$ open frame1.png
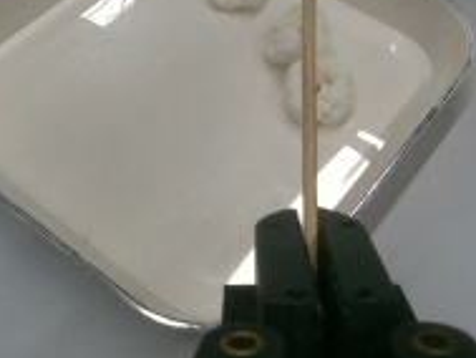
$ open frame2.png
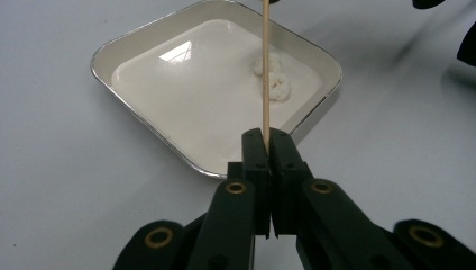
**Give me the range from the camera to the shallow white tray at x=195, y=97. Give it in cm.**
18.5 cm

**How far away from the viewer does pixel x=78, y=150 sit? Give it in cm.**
15.3 cm

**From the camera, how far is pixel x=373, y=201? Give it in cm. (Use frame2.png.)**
15.3 cm

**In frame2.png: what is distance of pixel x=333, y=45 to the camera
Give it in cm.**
24.5 cm

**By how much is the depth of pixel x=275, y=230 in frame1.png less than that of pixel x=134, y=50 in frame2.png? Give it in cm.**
10.3 cm

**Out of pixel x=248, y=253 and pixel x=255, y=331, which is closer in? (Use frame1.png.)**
pixel x=255, y=331

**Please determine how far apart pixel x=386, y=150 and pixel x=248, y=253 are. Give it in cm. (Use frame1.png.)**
5.9 cm

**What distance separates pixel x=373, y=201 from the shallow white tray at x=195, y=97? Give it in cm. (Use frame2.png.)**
14.1 cm

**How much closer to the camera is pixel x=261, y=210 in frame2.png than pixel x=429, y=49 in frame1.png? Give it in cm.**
12.5 cm

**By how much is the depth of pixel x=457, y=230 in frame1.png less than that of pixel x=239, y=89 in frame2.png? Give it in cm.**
2.7 cm

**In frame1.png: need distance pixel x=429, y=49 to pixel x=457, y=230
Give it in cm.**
7.2 cm

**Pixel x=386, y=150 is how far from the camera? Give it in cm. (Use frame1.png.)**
18.1 cm

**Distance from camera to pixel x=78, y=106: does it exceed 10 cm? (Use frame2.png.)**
yes

